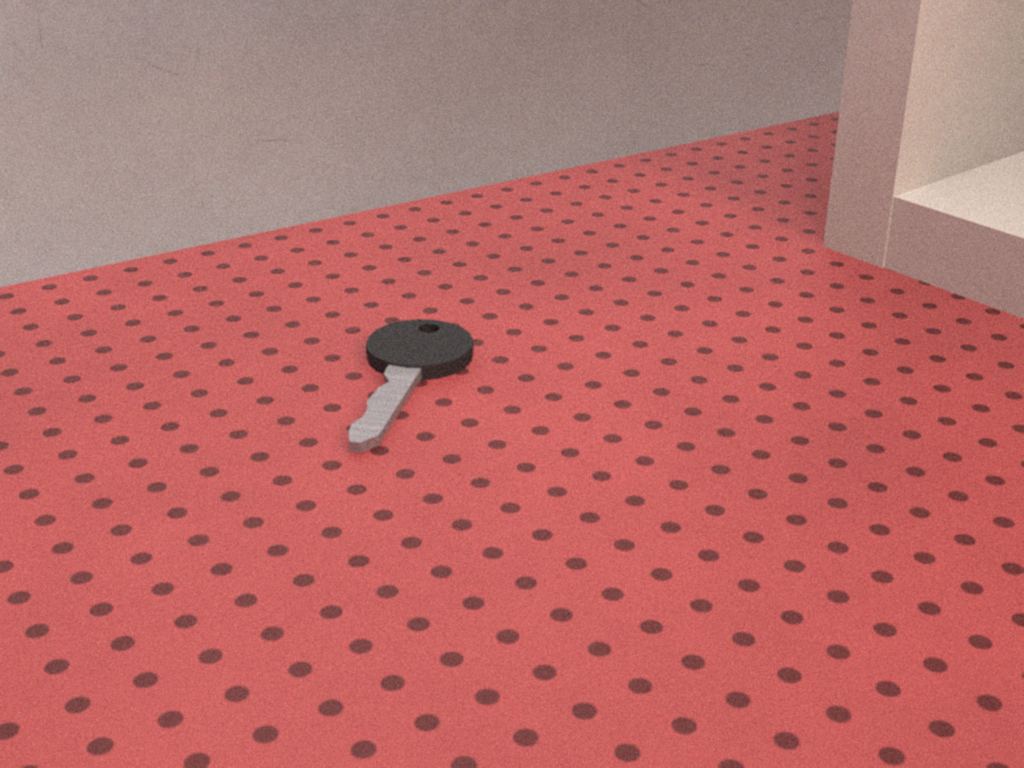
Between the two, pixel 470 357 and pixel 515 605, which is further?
pixel 470 357

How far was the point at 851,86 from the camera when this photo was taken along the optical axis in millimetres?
279

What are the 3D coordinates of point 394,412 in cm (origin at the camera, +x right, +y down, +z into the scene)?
(-1.9, 0.5, 22.5)

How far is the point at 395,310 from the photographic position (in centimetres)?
26.6

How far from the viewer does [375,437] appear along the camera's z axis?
0.217 metres

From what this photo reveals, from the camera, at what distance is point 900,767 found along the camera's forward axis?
0.156 meters

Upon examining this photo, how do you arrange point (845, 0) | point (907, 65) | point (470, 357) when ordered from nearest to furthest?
1. point (470, 357)
2. point (907, 65)
3. point (845, 0)

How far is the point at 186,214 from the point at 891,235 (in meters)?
0.308

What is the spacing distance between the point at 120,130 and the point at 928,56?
1.023 feet

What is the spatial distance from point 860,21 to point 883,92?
0.049 ft

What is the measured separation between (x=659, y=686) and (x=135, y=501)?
0.086m

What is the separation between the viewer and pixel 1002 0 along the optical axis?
279mm

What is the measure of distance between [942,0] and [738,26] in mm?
374

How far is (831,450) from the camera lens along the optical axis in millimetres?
219

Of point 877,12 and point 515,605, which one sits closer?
point 515,605

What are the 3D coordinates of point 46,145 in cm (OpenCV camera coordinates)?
(-16.2, -8.3, 47.4)

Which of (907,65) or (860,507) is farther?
(907,65)

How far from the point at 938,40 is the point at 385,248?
0.121 m

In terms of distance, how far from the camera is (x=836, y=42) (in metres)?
0.667

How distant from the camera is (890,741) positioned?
6.28 inches

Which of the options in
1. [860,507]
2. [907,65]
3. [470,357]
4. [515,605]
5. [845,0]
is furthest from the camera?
[845,0]

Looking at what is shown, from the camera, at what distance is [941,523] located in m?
0.201

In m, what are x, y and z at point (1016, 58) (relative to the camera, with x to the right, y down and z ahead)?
(0.108, -0.070, 0.291)
